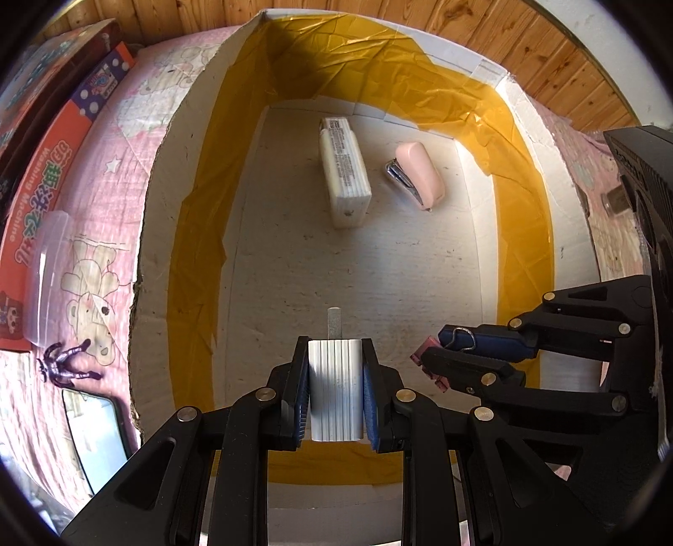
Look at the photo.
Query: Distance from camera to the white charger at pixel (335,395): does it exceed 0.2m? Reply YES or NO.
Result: NO.
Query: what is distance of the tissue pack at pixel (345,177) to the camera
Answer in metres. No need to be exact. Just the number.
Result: 0.16
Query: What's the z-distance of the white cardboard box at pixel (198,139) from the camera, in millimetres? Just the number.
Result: 105
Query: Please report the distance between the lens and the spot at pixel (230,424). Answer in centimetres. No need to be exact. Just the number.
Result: 6
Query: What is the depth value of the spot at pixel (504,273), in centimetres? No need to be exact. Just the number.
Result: 19
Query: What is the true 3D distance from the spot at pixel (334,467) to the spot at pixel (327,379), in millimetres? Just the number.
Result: 65
